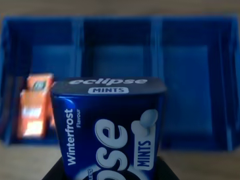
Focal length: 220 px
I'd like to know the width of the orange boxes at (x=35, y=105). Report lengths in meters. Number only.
0.033
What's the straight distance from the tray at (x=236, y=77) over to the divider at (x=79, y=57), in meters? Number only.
0.187
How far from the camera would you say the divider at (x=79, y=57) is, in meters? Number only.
0.260
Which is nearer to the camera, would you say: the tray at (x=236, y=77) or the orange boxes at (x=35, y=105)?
tray
